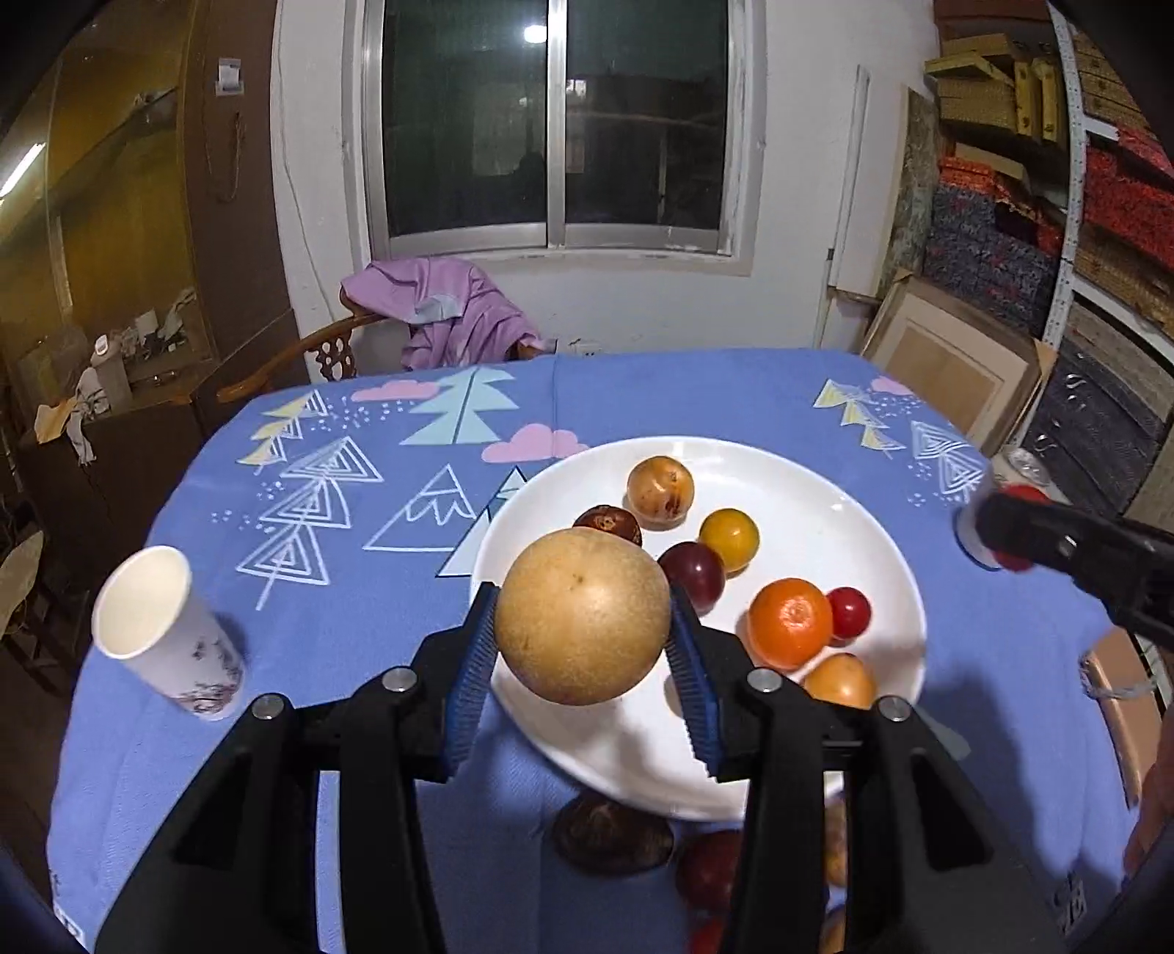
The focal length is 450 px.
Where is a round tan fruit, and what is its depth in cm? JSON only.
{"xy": [580, 624], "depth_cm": 9.5}
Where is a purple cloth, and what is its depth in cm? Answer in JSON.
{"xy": [462, 319], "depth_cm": 89.1}
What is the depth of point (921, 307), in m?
1.012
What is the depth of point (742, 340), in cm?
133.8
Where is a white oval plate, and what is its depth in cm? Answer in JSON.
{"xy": [625, 746], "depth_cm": 17.6}
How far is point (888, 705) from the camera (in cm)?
6.3
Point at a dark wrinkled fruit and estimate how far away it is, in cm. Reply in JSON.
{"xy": [601, 836], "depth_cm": 13.6}
